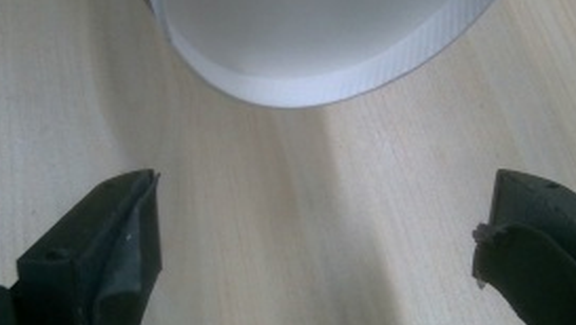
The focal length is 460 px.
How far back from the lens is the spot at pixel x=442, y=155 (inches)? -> About 6.4 inches.
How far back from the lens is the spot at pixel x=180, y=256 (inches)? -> About 6.0 inches.
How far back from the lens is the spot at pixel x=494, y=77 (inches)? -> About 6.8 inches.
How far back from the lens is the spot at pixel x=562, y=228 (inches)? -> About 2.8 inches.
